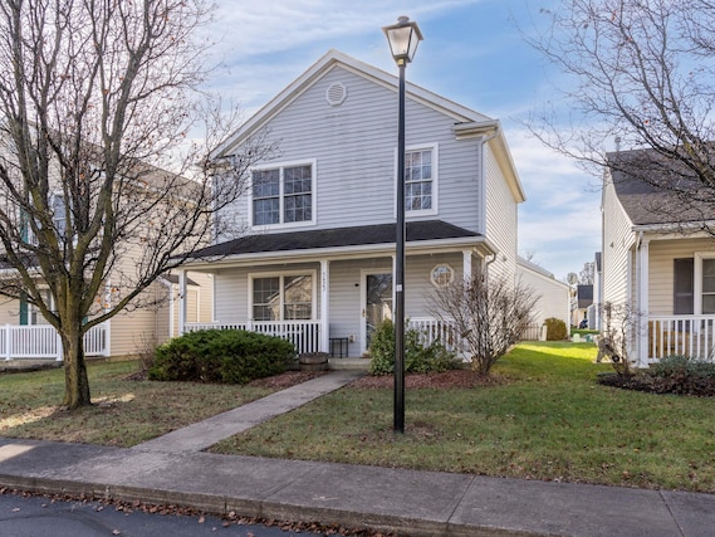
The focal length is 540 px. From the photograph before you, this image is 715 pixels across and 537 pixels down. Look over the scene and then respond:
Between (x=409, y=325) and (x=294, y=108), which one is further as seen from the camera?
(x=294, y=108)

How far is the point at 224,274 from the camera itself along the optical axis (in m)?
15.6

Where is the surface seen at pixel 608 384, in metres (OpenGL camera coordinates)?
(4.46, -2.05, -9.62)

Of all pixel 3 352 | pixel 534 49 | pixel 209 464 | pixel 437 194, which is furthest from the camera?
pixel 3 352

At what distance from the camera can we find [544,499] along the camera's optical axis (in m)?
4.37

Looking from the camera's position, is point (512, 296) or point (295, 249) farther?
point (295, 249)

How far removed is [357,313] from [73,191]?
7642mm

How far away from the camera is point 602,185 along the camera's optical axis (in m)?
7.60

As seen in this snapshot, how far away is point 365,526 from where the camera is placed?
412 cm

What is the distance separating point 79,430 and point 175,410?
144 cm

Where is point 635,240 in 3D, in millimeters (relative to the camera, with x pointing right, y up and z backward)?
(5848, 585, -11398)

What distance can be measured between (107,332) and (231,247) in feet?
18.3

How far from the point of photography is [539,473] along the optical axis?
16.5 feet

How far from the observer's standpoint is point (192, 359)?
11.3 m

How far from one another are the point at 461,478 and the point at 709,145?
4457 mm

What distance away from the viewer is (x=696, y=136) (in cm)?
593

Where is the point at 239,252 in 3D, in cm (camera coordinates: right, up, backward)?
(-294, 41, -1356)

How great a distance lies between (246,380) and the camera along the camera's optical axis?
10988 mm

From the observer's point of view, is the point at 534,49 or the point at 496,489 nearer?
the point at 496,489

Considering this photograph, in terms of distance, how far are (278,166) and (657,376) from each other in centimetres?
1046

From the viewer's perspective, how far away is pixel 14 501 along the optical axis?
5.05 m

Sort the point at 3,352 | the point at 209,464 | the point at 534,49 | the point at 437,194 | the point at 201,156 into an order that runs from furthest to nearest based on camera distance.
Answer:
1. the point at 3,352
2. the point at 437,194
3. the point at 201,156
4. the point at 534,49
5. the point at 209,464

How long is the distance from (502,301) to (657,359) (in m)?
3.81
